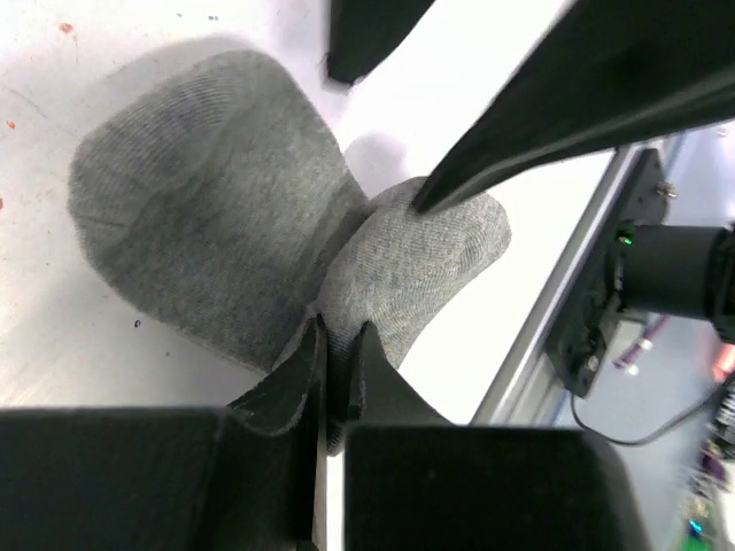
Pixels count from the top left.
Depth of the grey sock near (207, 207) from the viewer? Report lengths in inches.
roughly 5.1 in
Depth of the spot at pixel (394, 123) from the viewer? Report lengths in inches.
roughly 7.3 in
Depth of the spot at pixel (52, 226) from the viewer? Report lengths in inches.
roughly 4.5 in
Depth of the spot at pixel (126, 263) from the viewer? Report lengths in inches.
roughly 4.6 in
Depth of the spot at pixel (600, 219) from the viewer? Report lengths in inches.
roughly 12.5 in
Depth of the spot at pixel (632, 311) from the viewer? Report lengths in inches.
roughly 13.2 in
